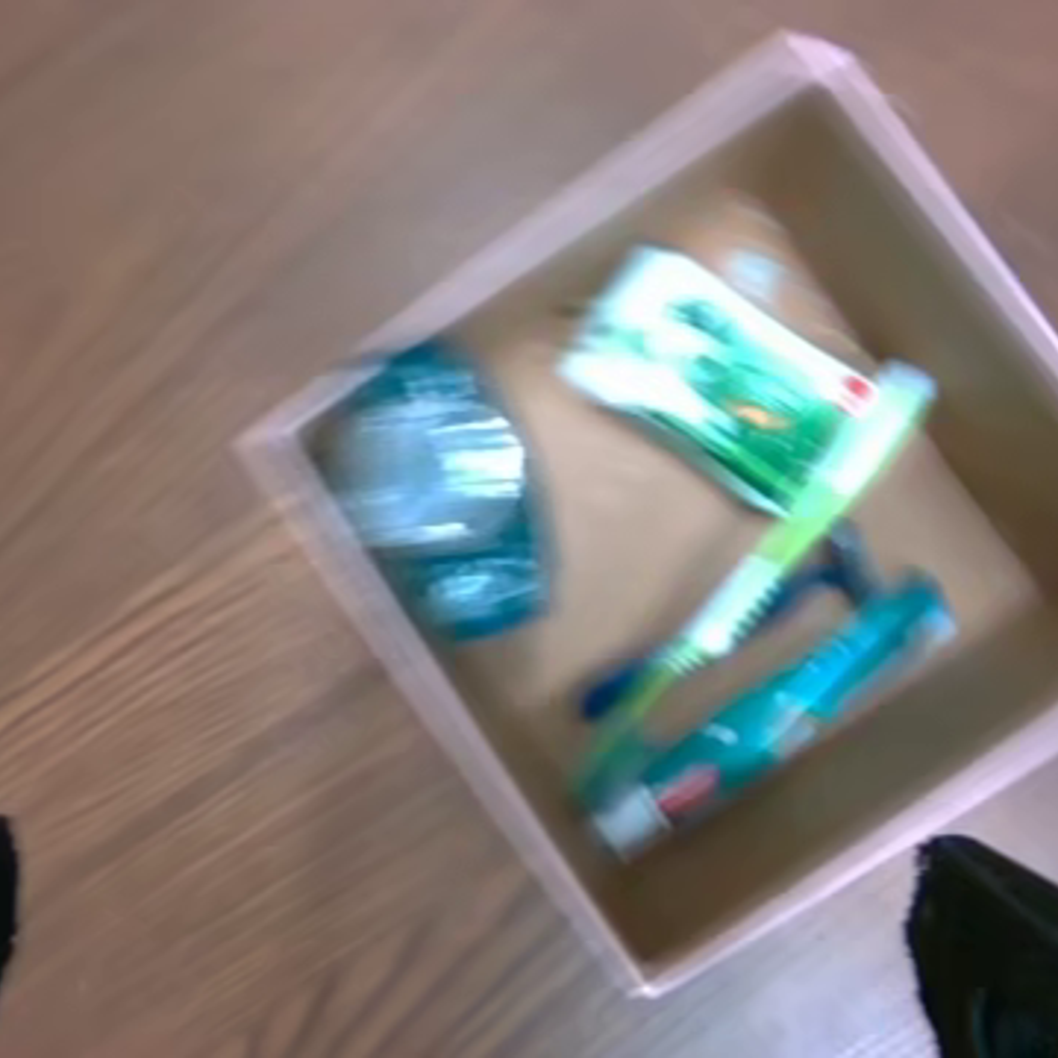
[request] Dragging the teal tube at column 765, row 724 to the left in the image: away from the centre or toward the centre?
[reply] toward the centre
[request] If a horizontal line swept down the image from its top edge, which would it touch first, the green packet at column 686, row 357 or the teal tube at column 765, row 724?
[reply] the green packet
